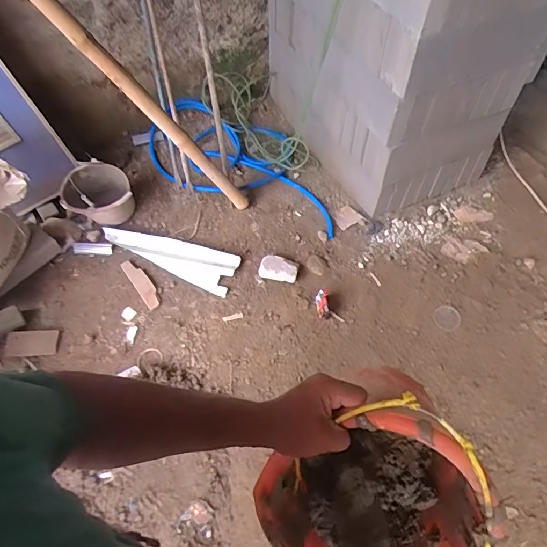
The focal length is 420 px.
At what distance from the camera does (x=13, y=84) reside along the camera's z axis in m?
1.429

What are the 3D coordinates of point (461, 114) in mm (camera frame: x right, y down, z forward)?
(674, -571, 1498)

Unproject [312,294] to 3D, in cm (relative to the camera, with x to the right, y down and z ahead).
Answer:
(14.6, 7.9, 159.5)

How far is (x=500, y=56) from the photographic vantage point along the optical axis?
134.6 centimetres

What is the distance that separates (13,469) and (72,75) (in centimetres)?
193.3

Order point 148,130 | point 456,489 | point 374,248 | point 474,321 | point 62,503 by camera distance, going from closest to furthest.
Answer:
1. point 62,503
2. point 456,489
3. point 474,321
4. point 374,248
5. point 148,130

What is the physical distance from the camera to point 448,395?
1367 mm

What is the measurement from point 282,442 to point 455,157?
159.5cm

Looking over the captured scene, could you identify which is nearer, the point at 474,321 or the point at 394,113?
the point at 394,113

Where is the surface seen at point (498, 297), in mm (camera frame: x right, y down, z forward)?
(855, 92, 1596)

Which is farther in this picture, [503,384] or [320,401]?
[503,384]

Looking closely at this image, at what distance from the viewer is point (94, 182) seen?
176.7cm

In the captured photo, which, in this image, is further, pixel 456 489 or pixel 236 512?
pixel 236 512

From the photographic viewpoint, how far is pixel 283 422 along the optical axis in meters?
0.440

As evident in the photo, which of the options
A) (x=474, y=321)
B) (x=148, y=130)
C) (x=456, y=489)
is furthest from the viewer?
(x=148, y=130)

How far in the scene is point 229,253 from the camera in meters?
1.666

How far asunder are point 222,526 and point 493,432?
2.841ft

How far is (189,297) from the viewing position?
5.330ft

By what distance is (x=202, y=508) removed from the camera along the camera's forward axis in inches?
48.31

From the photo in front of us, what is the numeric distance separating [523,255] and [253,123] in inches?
56.36

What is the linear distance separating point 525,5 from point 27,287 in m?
1.956

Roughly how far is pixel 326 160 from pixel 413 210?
1.478 feet

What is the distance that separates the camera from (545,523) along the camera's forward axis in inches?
46.18
